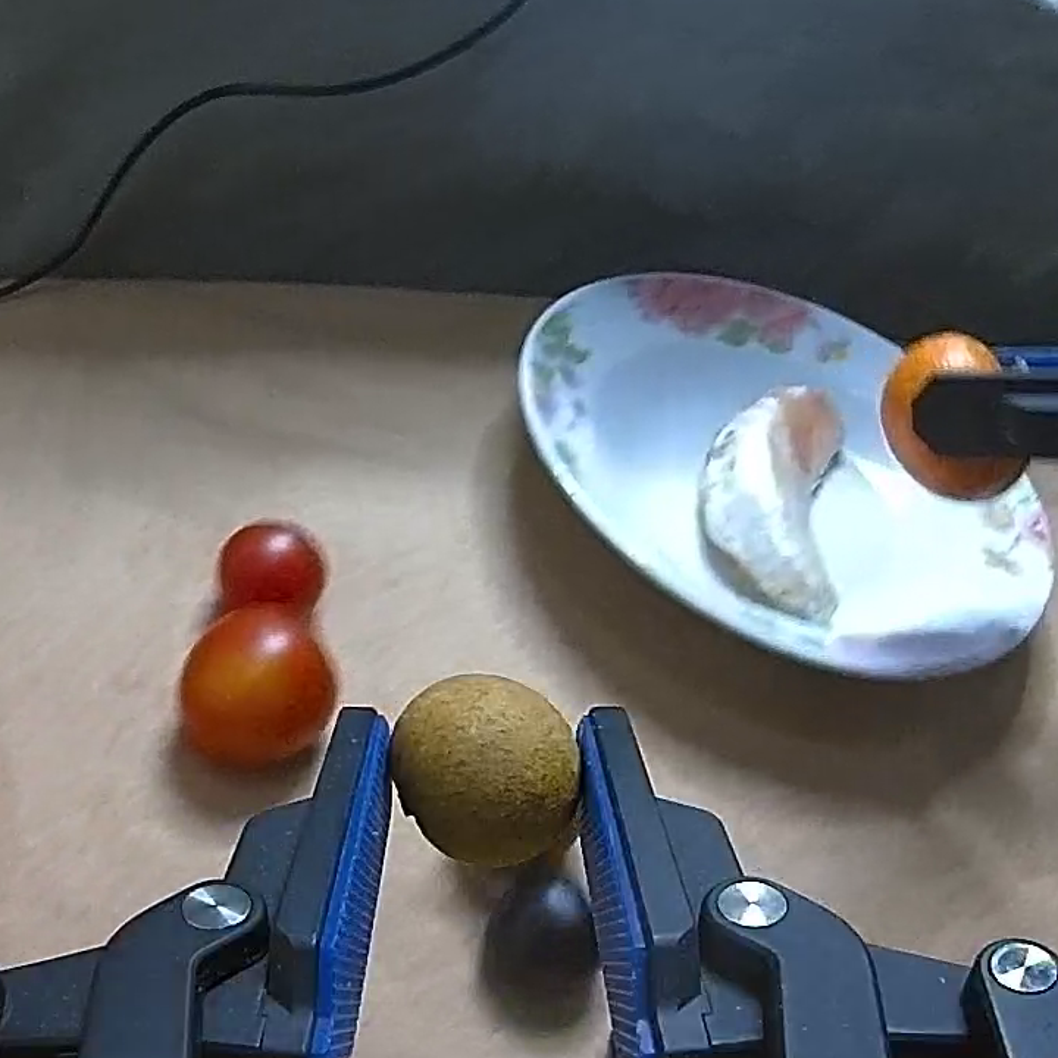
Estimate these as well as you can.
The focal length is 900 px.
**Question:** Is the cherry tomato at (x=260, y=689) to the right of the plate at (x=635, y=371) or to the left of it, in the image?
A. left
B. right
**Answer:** A

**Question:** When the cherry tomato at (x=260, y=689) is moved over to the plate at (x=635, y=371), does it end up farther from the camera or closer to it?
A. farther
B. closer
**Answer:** A

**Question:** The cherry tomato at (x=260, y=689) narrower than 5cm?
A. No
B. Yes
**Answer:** B

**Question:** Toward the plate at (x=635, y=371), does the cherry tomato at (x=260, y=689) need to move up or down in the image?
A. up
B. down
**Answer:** A

